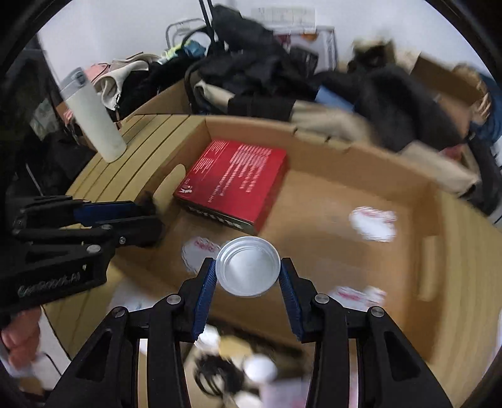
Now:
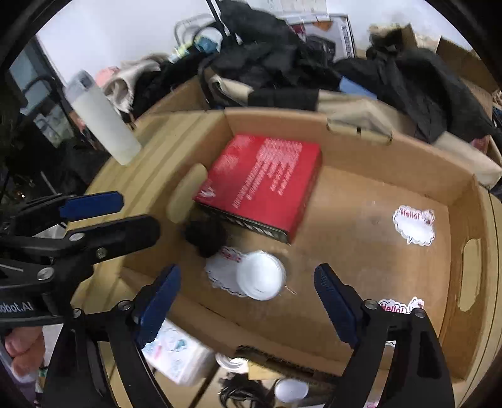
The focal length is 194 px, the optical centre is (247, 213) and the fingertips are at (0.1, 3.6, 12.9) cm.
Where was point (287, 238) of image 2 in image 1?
[253, 230]
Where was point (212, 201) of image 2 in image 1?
[190, 197]
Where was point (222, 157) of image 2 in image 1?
[200, 159]
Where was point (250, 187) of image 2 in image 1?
[223, 186]
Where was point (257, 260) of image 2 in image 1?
[227, 250]
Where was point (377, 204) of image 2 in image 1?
[339, 204]
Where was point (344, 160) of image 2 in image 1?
[309, 165]
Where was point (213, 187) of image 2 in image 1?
[191, 185]
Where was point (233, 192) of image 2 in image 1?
[208, 189]
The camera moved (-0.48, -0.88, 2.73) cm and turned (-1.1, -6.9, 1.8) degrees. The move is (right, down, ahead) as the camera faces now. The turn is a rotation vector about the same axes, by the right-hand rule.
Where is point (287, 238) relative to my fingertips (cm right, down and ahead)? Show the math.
Same point in image 1: (253, 230)
Lens distortion: small
Without the rotation = (253, 230) rotated by (1.1, 6.9, -1.8) degrees = (277, 226)
Parallax in y = 226 - 238 = -12 px
Pixels from centre = 226 - 213 = 13 px
Depth = (focal length × move down - pixels from centre × move ahead) / parallax = (194 × (-0.88) - 13 × 2.73) / (-12) = (-170.72 - 35.49) / (-12) = -206.21 / (-12) = 17.2 cm
Right of the camera = (x - centre x) × depth / focal length = (287 - 247) × 17.2 / 194 = 3.5 cm
Down from the camera = (y - centre y) × depth / focal length = (238 - 213) × 17.2 / 194 = 2.2 cm
Offset = (right, down, depth) - fingertips = (3.5, 2.2, 17.2) - (0.1, 3.6, 12.9) = (3.4, -1.4, 4.3) cm
Between the fingers? no
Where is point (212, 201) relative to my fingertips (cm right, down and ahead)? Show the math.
Same point in image 1: (190, 197)
Lens distortion: small
Without the rotation = (190, 197) rotated by (1.1, 6.9, -1.8) degrees = (214, 195)
Parallax in y = 195 - 201 = -6 px, too small to triangulate
Depth by eye ≈ 18.5 cm
Right of the camera = (x - centre x) × depth / focal length = (212 - 247) × 18.5 / 194 = -3.3 cm
Down from the camera = (y - centre y) × depth / focal length = (201 - 213) × 18.5 / 194 = -1.1 cm
Offset = (right, down, depth) - fingertips = (-3.3, -1.1, 18.5) - (0.1, 3.6, 12.9) = (-3.4, -4.7, 5.6) cm
Between the fingers? no
